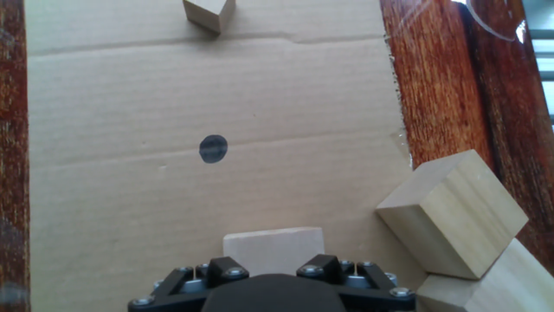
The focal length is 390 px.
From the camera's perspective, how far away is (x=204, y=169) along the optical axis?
0.968ft

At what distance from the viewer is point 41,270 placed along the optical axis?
0.274 meters

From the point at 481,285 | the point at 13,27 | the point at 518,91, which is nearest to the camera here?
the point at 481,285

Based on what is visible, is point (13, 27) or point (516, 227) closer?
point (516, 227)

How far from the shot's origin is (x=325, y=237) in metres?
0.295

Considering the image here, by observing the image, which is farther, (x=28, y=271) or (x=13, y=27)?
(x=13, y=27)

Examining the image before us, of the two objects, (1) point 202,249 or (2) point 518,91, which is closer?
(1) point 202,249

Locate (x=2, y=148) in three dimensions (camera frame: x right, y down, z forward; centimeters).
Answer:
(-20.5, -0.3, 28.9)

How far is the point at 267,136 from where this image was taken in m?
0.305

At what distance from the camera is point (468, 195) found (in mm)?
254

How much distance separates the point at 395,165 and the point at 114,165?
8.48 inches

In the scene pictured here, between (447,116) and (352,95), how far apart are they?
8.3 centimetres

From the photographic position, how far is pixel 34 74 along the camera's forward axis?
0.981 feet

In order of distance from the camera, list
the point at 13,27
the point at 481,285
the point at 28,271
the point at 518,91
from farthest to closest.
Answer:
the point at 518,91 → the point at 13,27 → the point at 28,271 → the point at 481,285

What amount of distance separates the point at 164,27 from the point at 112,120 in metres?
0.084

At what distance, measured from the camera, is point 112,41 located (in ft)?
1.007

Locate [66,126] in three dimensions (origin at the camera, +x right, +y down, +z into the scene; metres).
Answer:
(-0.159, -0.020, 0.293)

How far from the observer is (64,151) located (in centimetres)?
29.0

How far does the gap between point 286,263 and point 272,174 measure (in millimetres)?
84

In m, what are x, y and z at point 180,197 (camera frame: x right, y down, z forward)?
(-0.073, 0.033, 0.290)

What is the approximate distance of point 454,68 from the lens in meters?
0.339

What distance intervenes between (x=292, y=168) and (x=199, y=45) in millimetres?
123

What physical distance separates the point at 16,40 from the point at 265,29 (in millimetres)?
193
